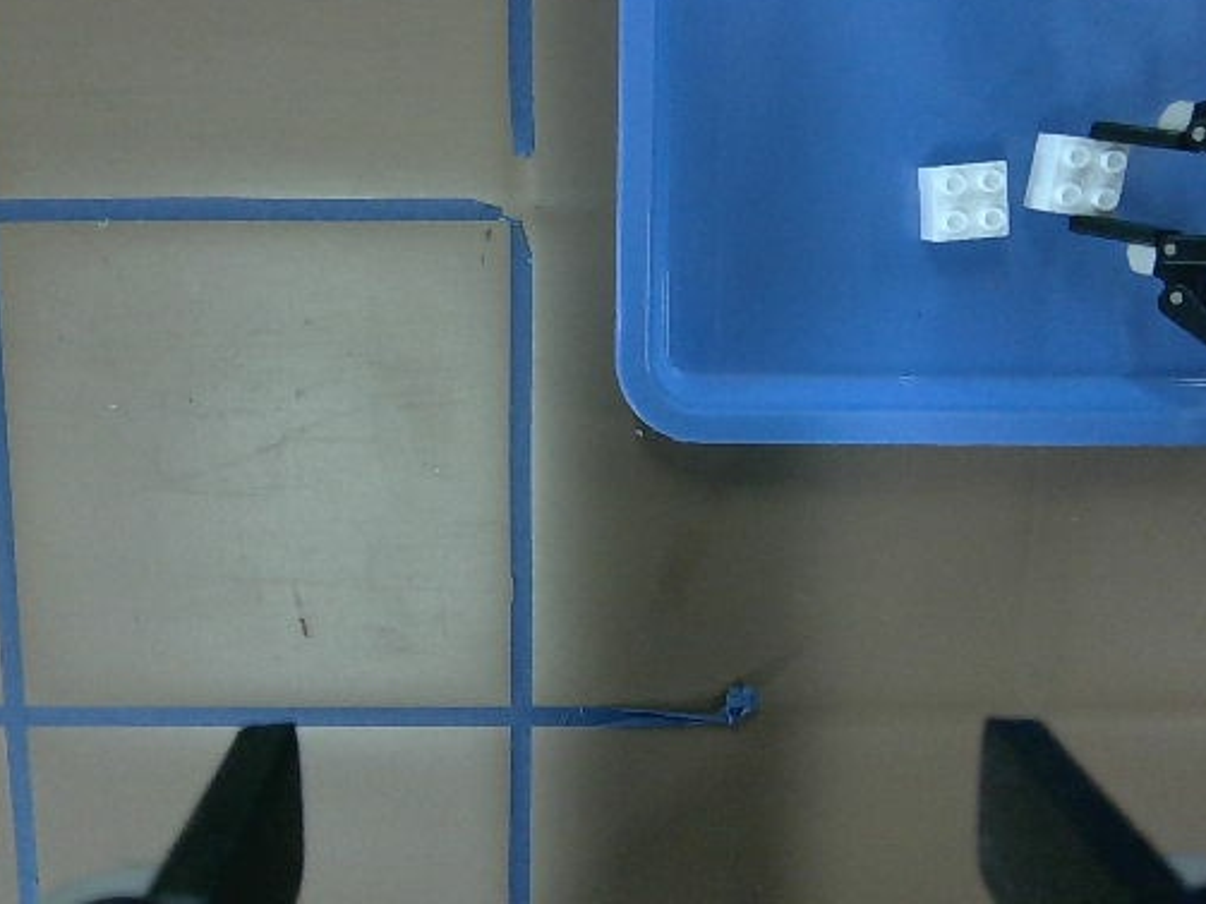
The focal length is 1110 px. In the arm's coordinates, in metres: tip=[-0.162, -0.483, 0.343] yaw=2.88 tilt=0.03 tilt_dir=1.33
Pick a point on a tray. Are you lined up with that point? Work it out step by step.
Tray: pixel (648, 113)
Where the gripper would land: (587, 355)
Gap right in the image ≈ 0.025 m
Gap up in the image ≈ 0.107 m
Image right, in the arm's axes = (cos(yaw), sin(yaw)) = (cos(2.88), sin(2.88)) = (-0.966, 0.259)
Image up, in the arm's axes = (-sin(yaw), cos(yaw)) = (-0.259, -0.966)
Move = gap right × image right + gap up × image up = 0.025 × (-0.966, 0.259) + 0.107 × (-0.259, -0.966) = (-0.052, -0.097) m
Target = tip + move = (-0.162, -0.483) + (-0.052, -0.097) = (-0.214, -0.580) m
Distance to move = √((-0.052)² + (-0.097)²) = 0.110 m
Lined up (within 0.02 m)? 0.110 ≥ 0.02, so no
